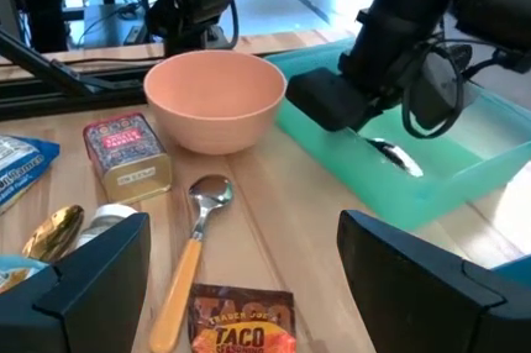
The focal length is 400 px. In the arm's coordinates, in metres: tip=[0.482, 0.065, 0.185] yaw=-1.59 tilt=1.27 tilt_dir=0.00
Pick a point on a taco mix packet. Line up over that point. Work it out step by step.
Taco mix packet: pixel (236, 335)
Spot straight below the gripper: below the picture
Offset right in the picture ≈ -0.005 m
Offset up in the picture ≈ 0.072 m
Picture right, in the arm's axes = (cos(yaw), sin(yaw)) = (cos(-1.59), sin(-1.59)) = (-0.019, -1.000)
Picture up, in the arm's axes = (-sin(yaw), cos(yaw)) = (1.000, -0.019)
Move = offset right × picture right + offset up × picture up = -0.005 × (-0.019, -1.000) + 0.072 × (1.000, -0.019) = (0.072, 0.004) m
New position = tip + move = (0.482, 0.065) + (0.072, 0.004) = (0.554, 0.069) m
Length of the move = √(0.072² + 0.004²) = 0.072 m
Lined up to begin with (within 0.02 m)? 0.072 ≥ 0.02, so no
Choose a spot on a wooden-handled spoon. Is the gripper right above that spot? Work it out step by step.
Wooden-handled spoon: pixel (190, 253)
Spot straight below the gripper: below the picture
Offset right in the picture ≈ -0.041 m
Offset up in the picture ≈ 0.142 m
Picture right, in the arm's axes = (cos(yaw), sin(yaw)) = (cos(-1.59), sin(-1.59)) = (-0.019, -1.000)
Picture up, in the arm's axes = (-sin(yaw), cos(yaw)) = (1.000, -0.019)
Move = offset right × picture right + offset up × picture up = -0.041 × (-0.019, -1.000) + 0.142 × (1.000, -0.019) = (0.143, 0.038) m
New position = tip + move = (0.482, 0.065) + (0.143, 0.038) = (0.625, 0.103) m
Length of the move = √(0.143² + 0.038²) = 0.148 m
Lined up (within 0.02 m)? 0.148 ≥ 0.02, so no
